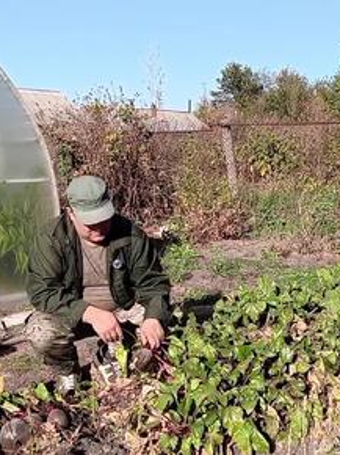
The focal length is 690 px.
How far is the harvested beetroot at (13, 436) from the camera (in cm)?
336.7
